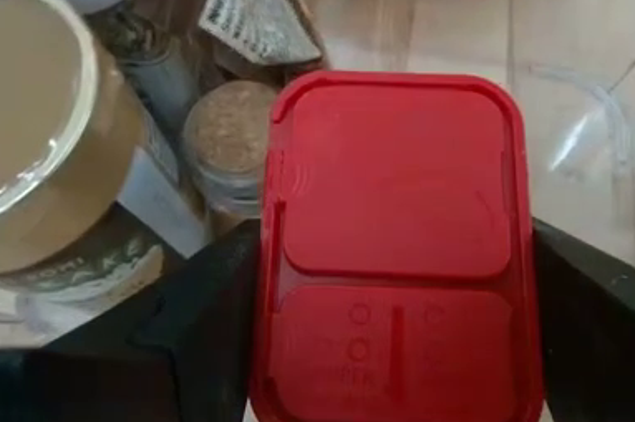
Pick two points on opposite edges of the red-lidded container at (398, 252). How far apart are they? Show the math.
Actual size ≈ 4.6 cm
Edge pixels: (261, 256), (533, 256)
Size in pixels = 533 − 261 = 272 px
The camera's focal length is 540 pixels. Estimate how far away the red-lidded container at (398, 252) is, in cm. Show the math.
Depth = focal length × actual size ÷ size in pixels = 540 × 4.6 ÷ 272 = 9.1 cm
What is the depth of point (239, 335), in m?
0.08
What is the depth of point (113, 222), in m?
0.12
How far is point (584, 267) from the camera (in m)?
0.08
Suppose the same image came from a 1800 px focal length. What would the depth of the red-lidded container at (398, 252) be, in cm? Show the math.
Depth = focal length × actual size ÷ size in pixels = 1800 × 4.6 ÷ 272 = 30.4 cm
